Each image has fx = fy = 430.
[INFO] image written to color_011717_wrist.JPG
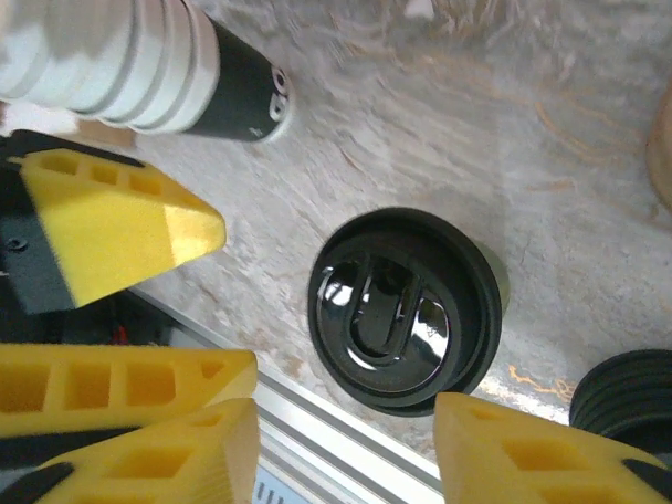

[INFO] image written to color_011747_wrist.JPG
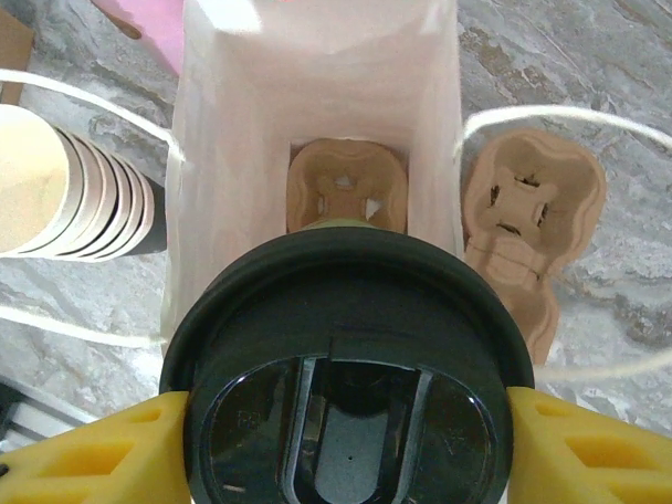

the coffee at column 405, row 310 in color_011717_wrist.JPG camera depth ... 17 centimetres
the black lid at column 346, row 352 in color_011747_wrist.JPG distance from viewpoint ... 7 centimetres
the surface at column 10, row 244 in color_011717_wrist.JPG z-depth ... 14 centimetres
